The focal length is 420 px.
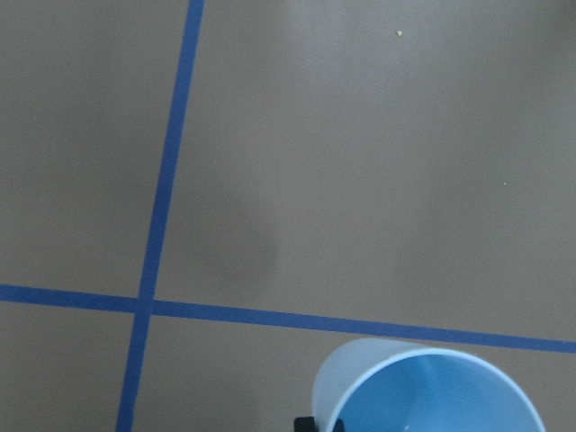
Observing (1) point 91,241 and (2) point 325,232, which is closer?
(1) point 91,241

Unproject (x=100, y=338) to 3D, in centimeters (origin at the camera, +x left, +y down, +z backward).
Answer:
(12.0, 7.8, -26.8)

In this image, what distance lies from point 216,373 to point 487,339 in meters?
0.22

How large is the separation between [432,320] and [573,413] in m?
0.17

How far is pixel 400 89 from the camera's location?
0.33m

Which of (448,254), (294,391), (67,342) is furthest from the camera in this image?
(448,254)

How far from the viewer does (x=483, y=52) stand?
0.34 metres

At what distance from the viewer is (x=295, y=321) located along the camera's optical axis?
0.30m

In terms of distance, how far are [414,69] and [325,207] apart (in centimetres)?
13.2

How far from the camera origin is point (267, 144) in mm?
297

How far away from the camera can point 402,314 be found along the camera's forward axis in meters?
0.32

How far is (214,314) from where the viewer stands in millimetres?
287

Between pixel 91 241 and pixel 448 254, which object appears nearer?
pixel 91 241

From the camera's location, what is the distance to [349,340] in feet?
1.02

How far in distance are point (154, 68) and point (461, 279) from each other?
0.28 meters

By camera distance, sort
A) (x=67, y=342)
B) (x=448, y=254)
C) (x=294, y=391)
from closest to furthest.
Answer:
(x=67, y=342)
(x=294, y=391)
(x=448, y=254)

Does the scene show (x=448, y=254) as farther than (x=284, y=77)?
Yes

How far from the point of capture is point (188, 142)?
28.3 centimetres

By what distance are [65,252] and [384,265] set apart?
8.75 inches

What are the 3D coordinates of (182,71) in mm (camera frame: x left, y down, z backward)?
(72, -99, -283)

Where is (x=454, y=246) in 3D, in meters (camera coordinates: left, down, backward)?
(-0.133, 0.023, -0.335)

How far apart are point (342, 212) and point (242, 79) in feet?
0.39

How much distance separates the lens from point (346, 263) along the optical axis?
1.023ft
